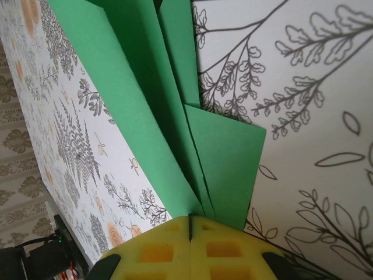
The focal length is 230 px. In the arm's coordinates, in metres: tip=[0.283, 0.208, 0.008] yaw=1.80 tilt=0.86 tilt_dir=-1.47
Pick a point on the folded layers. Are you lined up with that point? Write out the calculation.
Folded layers: pixel (146, 105)
Where the gripper would land, going straight down: (195, 223)
Error right in the image ≈ -0.015 m
Error up in the image ≈ 0.049 m
Image right, in the arm's axes = (cos(yaw), sin(yaw)) = (cos(1.80), sin(1.80)) = (-0.227, 0.974)
Image up, in the arm's axes = (-sin(yaw), cos(yaw)) = (-0.974, -0.227)
Move = error right · image right + error up · image up = -0.015 · (-0.227, 0.974) + 0.049 · (-0.974, -0.227) = (-0.044, -0.026) m
Target = tip + move = (0.283, 0.208) + (-0.044, -0.026) = (0.239, 0.182) m
Distance to move = √((-0.044)² + (-0.026)²) = 0.051 m
Lined up (within 0.02 m)? 0.051 ≥ 0.02, so no
